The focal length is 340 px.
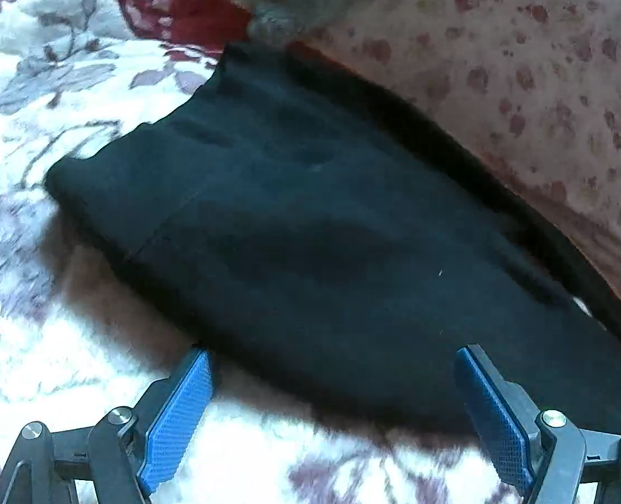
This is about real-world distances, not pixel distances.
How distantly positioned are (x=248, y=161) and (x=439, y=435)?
0.16 metres

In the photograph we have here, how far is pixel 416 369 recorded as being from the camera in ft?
0.42

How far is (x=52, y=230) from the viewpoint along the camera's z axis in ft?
0.39

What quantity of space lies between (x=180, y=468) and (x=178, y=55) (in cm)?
32.8

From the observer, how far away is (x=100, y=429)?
0.07m

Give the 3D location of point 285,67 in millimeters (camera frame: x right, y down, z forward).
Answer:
(-22, -149, 250)

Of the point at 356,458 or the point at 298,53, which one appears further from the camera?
the point at 298,53

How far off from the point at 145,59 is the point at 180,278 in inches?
10.14

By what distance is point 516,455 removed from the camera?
60 mm

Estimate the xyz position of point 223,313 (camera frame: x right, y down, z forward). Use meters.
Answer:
(-0.029, 0.020, 0.111)

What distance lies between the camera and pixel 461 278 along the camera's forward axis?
17.4cm

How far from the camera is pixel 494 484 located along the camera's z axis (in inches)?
4.52

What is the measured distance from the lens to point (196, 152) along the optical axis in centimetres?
15.3

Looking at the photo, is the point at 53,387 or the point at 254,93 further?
the point at 254,93

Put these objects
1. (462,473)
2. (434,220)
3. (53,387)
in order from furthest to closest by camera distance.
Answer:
(434,220), (462,473), (53,387)

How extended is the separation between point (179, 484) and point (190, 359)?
0.146ft

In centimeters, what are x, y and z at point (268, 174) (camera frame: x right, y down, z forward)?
(-2.1, -3.7, 16.1)

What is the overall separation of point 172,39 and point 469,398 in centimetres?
41.0

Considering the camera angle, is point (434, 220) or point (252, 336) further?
point (434, 220)

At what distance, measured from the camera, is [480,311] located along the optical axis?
0.16 metres

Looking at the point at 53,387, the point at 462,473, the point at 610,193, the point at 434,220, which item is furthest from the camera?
the point at 610,193

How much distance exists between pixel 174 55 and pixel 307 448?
336 mm

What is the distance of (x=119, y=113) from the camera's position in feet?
0.60
